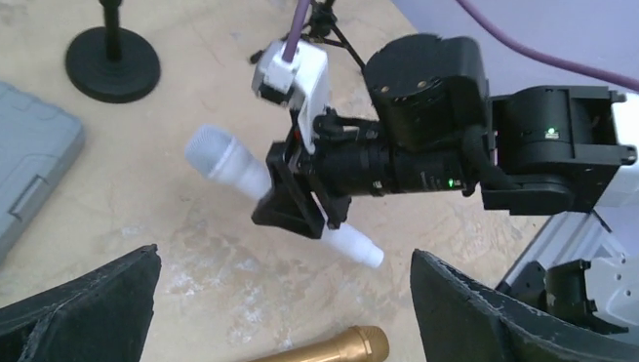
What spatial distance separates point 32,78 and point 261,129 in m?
0.28

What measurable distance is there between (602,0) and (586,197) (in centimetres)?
46.9

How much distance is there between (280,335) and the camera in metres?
0.46

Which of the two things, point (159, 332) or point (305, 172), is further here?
point (159, 332)

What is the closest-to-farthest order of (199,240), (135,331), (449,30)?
(135,331), (199,240), (449,30)

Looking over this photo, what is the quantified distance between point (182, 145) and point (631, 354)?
50.2 centimetres

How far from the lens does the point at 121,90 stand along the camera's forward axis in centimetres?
49.5

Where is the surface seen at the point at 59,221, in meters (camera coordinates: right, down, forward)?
(-0.269, 0.041, 0.423)

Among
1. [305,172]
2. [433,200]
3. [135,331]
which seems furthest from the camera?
[433,200]

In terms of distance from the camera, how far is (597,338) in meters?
0.08

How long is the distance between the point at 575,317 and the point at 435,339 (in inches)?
17.35

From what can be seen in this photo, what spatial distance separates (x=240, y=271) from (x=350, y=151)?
0.22 m

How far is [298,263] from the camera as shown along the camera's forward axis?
1.655 feet

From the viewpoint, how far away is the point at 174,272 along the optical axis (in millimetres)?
446

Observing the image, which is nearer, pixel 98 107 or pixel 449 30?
pixel 98 107

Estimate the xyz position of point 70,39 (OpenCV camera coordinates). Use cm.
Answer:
(-31.1, -17.7, 51.4)

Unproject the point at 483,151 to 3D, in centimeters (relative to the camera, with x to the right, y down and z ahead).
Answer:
(10.4, -1.9, 27.0)

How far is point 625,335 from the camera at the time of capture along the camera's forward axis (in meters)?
0.45

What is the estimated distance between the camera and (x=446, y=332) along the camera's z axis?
11.2 cm

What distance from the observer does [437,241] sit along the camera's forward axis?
0.60 metres

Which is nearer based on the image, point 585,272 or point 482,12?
point 585,272

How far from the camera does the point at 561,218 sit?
713 mm

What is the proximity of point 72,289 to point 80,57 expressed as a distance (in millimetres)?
486
